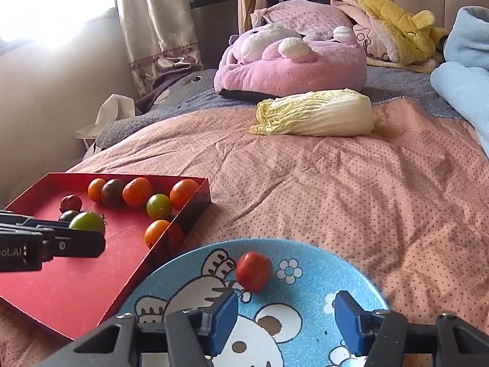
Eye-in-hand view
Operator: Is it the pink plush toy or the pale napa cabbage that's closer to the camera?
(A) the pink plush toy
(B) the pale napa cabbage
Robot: (B) the pale napa cabbage
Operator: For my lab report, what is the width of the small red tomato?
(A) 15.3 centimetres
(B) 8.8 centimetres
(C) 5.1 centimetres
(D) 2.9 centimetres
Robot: (D) 2.9 centimetres
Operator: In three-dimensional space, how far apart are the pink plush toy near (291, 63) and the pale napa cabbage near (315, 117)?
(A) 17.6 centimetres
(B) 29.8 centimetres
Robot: (A) 17.6 centimetres
